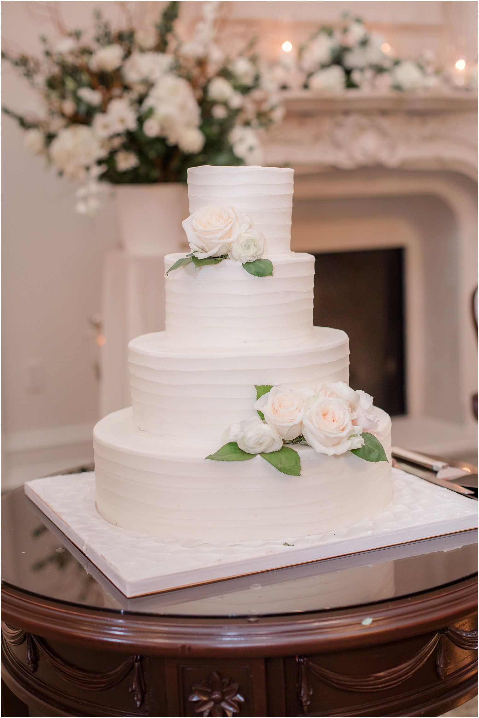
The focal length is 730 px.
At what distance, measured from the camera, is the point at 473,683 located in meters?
1.25

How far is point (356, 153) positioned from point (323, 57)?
0.51 metres

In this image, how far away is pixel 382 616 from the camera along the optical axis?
110 cm

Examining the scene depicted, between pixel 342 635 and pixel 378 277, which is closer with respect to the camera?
pixel 342 635

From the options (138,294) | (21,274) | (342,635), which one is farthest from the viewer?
(21,274)

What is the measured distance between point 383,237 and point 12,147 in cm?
232

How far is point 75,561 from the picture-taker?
1335 mm

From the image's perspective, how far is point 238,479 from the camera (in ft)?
4.40

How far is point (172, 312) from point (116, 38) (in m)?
1.72

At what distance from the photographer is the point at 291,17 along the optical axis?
12.6 feet

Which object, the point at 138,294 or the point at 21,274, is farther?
the point at 21,274

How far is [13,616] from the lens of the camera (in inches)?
47.0

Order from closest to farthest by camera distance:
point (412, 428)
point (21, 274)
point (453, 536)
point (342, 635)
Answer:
point (342, 635), point (453, 536), point (21, 274), point (412, 428)

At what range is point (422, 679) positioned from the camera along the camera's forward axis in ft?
3.87

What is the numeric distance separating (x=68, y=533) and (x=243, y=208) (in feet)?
2.45

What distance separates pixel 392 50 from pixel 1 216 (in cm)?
229

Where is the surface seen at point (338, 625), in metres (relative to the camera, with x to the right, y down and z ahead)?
(0.15, 0.39, 1.08)

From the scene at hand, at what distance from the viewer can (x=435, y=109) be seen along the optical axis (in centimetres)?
393

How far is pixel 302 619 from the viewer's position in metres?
1.09

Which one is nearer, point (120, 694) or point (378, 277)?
point (120, 694)

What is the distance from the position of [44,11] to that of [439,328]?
9.72 feet

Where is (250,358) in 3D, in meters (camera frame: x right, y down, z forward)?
(0.02, 0.00, 1.39)

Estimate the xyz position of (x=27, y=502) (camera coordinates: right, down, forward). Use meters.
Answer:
(-0.49, 0.33, 1.70)
